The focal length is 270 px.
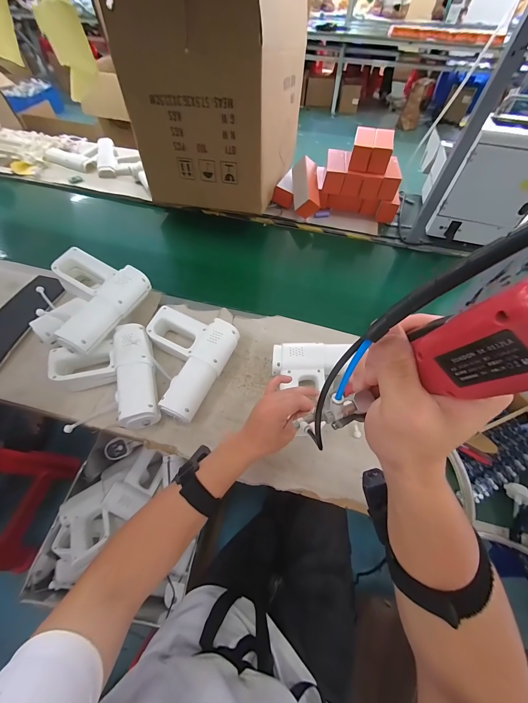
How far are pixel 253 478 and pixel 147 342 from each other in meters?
0.333

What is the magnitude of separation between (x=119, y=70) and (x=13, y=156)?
2.639 feet

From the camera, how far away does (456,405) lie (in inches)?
5.80

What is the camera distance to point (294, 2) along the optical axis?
728 mm

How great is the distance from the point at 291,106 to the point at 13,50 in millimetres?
821

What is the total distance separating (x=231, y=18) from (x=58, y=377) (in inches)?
31.36

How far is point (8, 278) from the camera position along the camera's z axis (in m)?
0.821

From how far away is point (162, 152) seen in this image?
2.507 ft

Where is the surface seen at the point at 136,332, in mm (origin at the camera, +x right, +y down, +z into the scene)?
(-259, -39, 548)

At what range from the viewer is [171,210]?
0.935 m

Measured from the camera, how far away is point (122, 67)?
64.1 centimetres

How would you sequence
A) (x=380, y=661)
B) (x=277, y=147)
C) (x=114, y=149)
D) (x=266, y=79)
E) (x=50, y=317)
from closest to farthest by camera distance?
(x=380, y=661) < (x=50, y=317) < (x=266, y=79) < (x=277, y=147) < (x=114, y=149)

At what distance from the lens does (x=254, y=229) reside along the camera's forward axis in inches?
39.92

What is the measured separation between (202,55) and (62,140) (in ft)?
3.166

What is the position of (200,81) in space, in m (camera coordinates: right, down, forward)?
(-0.148, -0.631, 0.629)

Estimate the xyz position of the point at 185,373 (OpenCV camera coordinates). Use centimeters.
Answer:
(-15.0, 4.1, 51.1)

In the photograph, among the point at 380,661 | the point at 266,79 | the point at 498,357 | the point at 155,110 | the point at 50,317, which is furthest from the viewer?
the point at 155,110

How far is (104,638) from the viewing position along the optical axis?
0.267 m

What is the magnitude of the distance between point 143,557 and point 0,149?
5.210 ft

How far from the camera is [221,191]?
0.804m

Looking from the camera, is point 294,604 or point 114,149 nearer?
point 294,604

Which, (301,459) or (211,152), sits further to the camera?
(211,152)

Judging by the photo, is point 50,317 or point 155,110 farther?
point 155,110
